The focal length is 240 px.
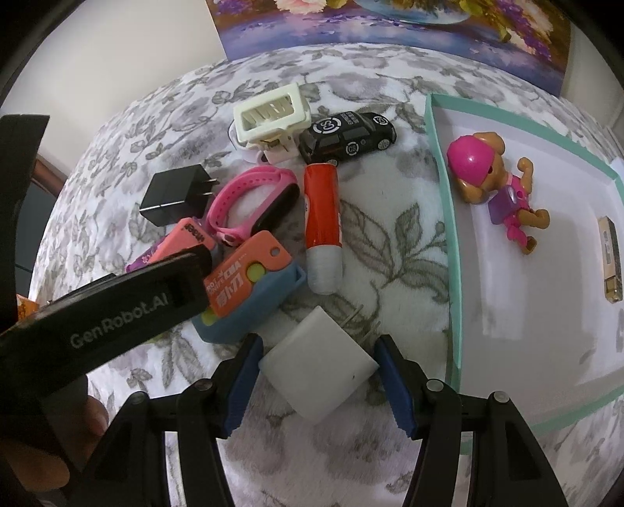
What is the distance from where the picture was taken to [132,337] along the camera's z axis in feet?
0.210

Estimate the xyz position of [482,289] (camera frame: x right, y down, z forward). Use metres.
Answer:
(0.097, 0.008, 0.116)

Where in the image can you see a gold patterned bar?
[610,257]

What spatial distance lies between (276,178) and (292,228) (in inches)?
1.48

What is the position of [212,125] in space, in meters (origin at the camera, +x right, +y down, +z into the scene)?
(-0.102, -0.147, 0.188)

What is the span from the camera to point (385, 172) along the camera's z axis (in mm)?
151

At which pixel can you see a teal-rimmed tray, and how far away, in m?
(452, 242), 0.106 m

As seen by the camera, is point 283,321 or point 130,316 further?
point 283,321

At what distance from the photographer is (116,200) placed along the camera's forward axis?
0.198m

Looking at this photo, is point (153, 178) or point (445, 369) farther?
point (153, 178)

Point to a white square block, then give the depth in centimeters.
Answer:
(320, 371), 10.0 centimeters

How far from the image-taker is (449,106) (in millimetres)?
135

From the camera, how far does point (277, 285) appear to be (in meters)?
0.124

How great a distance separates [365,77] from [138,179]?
268 millimetres

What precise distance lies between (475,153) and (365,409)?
0.157 m

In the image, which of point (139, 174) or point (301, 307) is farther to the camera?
point (139, 174)

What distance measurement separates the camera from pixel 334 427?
0.113 meters

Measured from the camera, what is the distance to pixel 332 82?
0.577ft

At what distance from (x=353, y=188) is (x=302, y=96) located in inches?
2.95

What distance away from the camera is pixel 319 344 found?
0.103 meters
